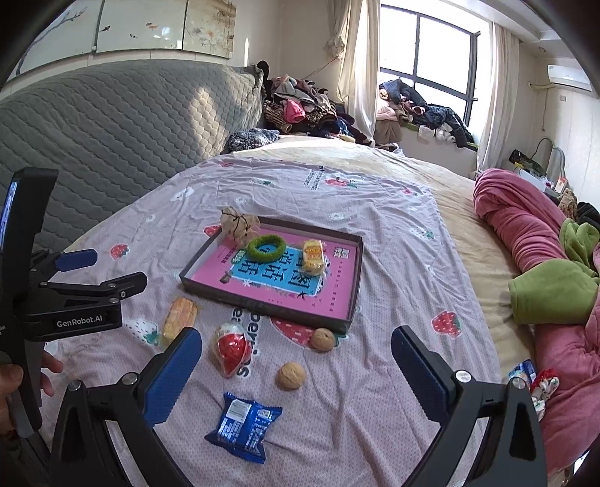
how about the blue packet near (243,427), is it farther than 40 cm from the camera No.
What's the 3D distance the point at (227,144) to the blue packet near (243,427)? Close to 135.4 cm.
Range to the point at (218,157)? That's 92.8 cm.
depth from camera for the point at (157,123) Somewhere near 68.7 cm.
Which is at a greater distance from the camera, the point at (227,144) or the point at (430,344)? My answer is the point at (227,144).
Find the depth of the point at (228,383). Close to 25.7 cm.
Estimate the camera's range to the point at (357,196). Around 68.6 cm.
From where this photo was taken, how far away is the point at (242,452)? 18.0 cm.
